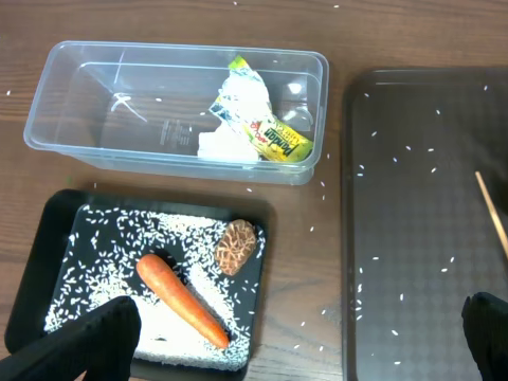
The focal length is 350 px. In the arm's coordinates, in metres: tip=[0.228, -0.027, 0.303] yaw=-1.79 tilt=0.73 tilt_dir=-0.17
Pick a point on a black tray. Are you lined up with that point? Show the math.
Black tray: pixel (25, 331)
Spot straight below the gripper: (312, 292)
Offset right in the image: about -0.325 m
Offset up in the image: about -0.046 m
Image right, in the arm's axes = (cos(yaw), sin(yaw)) = (cos(-1.79), sin(-1.79)) = (-0.217, -0.976)
Image up, in the arm's axes = (-sin(yaw), cos(yaw)) = (0.976, -0.217)
Move = offset right * image right + offset up * image up = -0.325 * (-0.217, -0.976) + (-0.046) * (0.976, -0.217) = (0.026, 0.327) m
Target = tip + move = (0.228, -0.027) + (0.026, 0.327) = (0.254, 0.300) m
Distance to move = sqrt(0.026^2 + 0.327^2) = 0.328 m
Lined up (within 0.02 m)? 0.328 >= 0.02, so no
